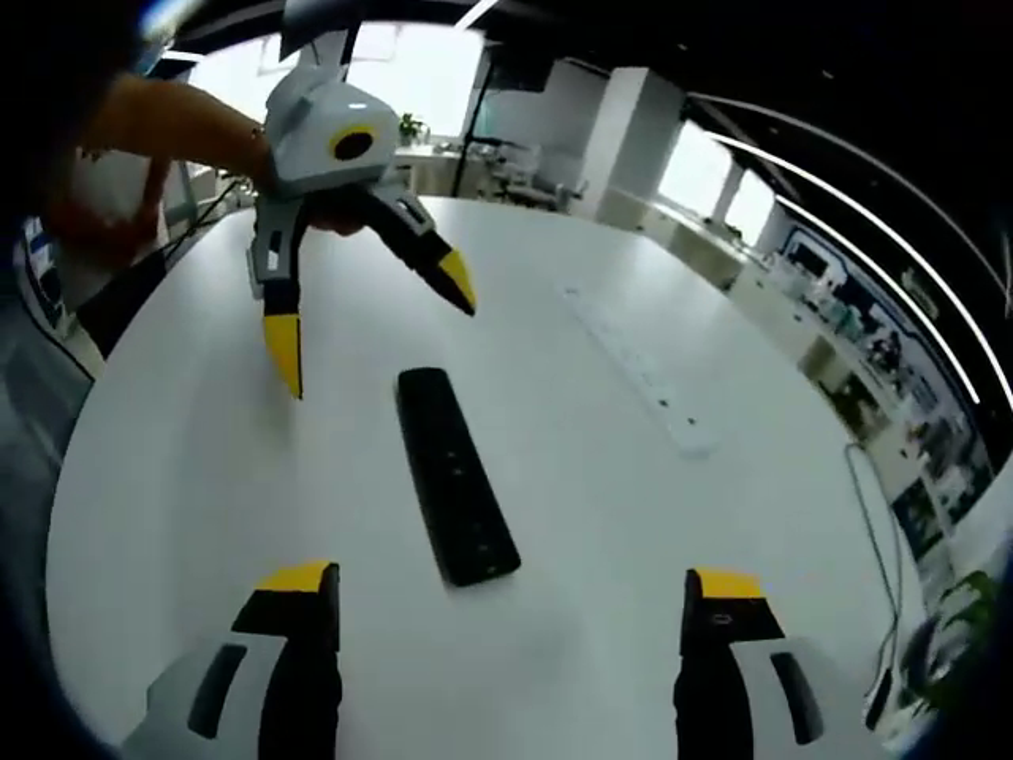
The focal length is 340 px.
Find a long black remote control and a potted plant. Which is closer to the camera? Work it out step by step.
Long black remote control: at (469, 534), depth ≈ 16.3 cm
Potted plant: at (409, 127), depth ≈ 201.5 cm
Compare the depths: 16.3 < 201.5
Closer to the camera: long black remote control
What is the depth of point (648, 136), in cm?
261.7
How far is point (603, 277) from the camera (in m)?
0.498
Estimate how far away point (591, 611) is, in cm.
15.6
